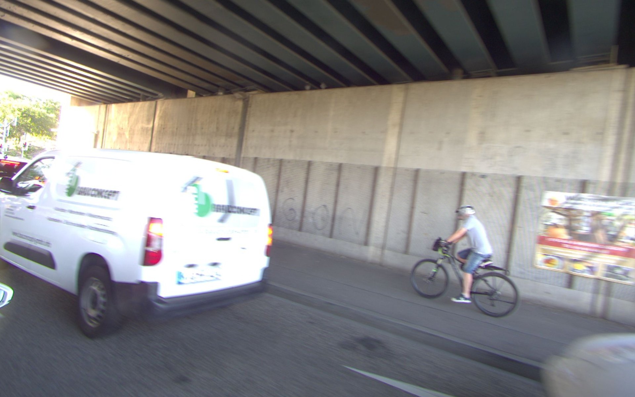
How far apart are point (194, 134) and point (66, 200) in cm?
944

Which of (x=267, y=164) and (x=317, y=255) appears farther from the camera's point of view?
(x=267, y=164)

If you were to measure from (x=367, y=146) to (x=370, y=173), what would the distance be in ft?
2.29

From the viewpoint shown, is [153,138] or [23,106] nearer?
[153,138]

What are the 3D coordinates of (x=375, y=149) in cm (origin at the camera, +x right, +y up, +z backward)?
(147, 144, -849)

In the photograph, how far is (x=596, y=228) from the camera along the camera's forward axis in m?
6.03

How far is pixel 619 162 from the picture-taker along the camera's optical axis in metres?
5.99

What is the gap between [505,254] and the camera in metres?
6.78

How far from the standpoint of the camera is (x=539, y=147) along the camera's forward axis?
21.7ft

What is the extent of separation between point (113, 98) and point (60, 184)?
15758 millimetres

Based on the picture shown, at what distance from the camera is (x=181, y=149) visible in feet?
42.1

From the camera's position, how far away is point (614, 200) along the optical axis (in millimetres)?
5955

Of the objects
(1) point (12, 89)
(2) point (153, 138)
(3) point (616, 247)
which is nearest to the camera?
(3) point (616, 247)

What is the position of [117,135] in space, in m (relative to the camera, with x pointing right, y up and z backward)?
(-9.57, 3.31, -15.51)

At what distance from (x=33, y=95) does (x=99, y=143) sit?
73.7 metres

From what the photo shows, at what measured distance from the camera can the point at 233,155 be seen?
11.3 metres

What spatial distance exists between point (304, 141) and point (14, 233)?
691 centimetres

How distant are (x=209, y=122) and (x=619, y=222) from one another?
11.7 metres

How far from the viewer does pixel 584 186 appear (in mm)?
6175

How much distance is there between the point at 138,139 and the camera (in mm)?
14576

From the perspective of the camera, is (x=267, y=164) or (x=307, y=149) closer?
(x=307, y=149)

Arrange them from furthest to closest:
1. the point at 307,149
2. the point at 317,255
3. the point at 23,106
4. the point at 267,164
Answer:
the point at 23,106
the point at 267,164
the point at 307,149
the point at 317,255

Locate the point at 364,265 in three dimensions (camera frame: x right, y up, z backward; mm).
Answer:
(1133, -1395, -8093)
